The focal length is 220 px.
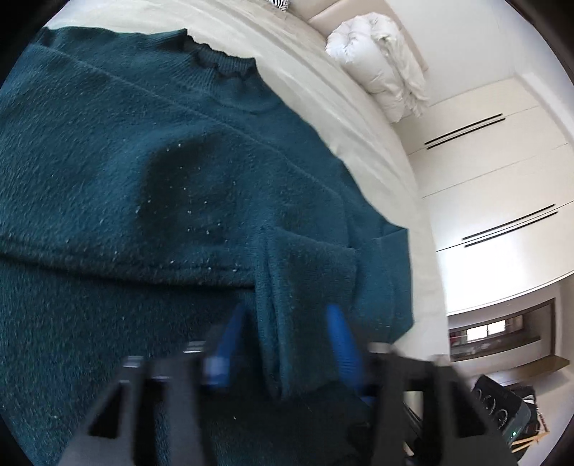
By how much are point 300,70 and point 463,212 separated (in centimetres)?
162.4

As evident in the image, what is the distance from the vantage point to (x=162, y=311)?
0.292 feet

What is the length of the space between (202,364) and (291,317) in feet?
0.207

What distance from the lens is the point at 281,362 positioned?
0.110m

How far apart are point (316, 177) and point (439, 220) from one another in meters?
1.692

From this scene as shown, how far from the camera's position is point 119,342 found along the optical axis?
68 millimetres

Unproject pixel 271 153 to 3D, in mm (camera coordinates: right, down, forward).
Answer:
(-13, -76, 172)

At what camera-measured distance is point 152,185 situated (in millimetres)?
96

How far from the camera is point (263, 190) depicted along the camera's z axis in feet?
0.512

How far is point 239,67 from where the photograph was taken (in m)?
0.176

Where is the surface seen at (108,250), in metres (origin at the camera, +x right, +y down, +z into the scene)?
(-0.078, 0.003, 0.073)

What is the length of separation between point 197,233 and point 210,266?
20 mm

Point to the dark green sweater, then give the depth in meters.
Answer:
(151,200), 0.095 meters

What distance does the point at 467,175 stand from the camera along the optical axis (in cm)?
125.5

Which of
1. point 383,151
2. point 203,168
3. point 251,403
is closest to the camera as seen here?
point 251,403

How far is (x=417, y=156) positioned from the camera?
5.319 ft

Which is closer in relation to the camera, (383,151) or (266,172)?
(266,172)

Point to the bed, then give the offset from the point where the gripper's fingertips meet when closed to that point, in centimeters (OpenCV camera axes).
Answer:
(322,107), offset (6.8, -29.3, 22.2)

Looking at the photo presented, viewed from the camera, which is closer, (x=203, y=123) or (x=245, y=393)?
(x=245, y=393)
